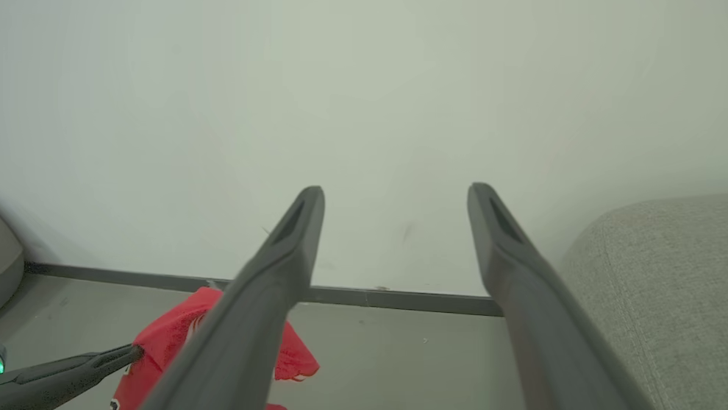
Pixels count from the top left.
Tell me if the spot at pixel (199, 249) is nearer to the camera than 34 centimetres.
nope

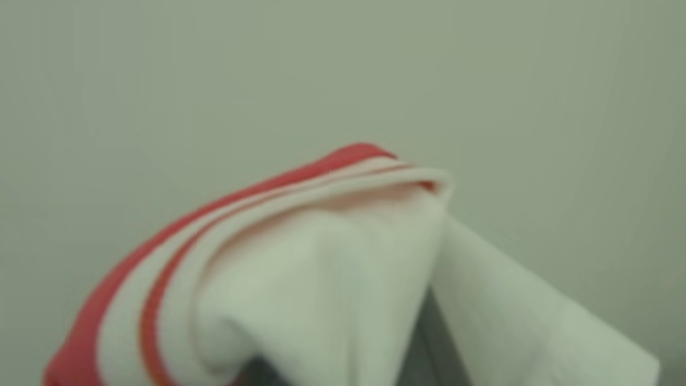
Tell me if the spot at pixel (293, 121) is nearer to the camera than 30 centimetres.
nope

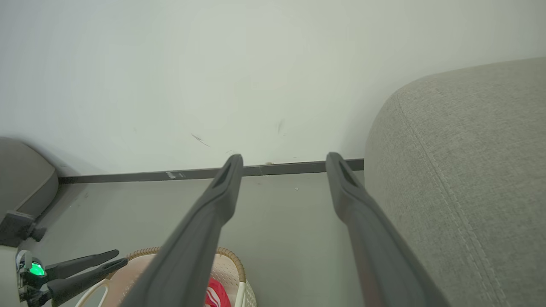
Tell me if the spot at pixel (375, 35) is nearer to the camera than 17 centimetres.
nope

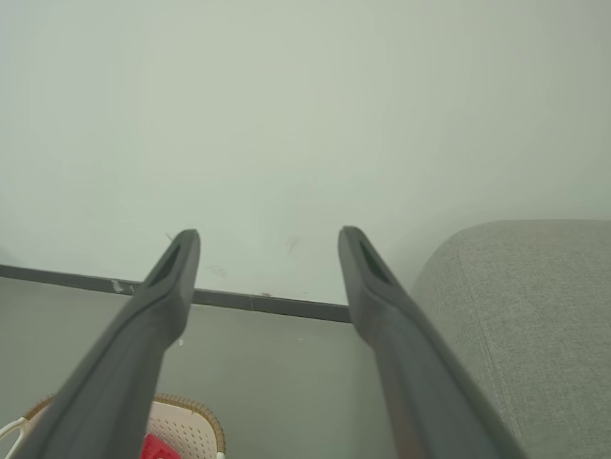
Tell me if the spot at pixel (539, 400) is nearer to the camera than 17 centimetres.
nope

